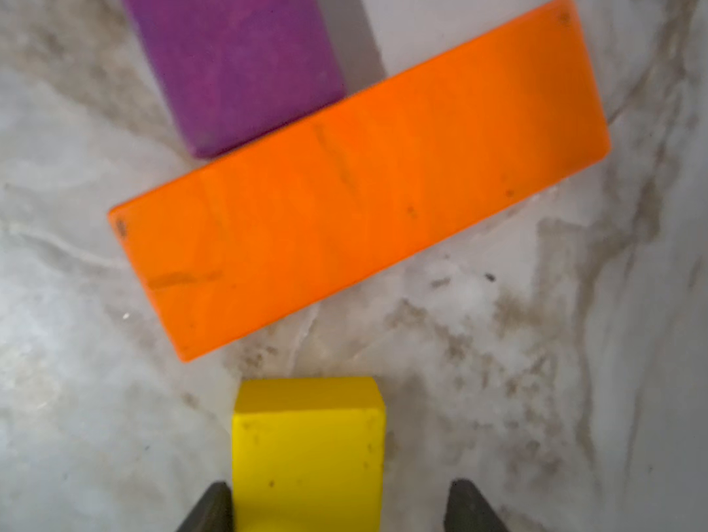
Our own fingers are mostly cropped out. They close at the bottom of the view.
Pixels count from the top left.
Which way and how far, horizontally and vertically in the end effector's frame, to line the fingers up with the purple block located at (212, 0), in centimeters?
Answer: Left 2.1 centimeters; up 9.0 centimeters.
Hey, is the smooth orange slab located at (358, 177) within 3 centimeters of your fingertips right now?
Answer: No.
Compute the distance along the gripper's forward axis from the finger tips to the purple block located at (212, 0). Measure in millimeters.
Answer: 16 millimeters.
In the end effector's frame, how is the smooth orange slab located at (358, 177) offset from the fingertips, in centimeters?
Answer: Right 0.2 centimeters; up 6.4 centimeters; forward 1.2 centimeters.
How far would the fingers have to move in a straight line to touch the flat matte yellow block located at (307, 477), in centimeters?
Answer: 1.7 centimeters.
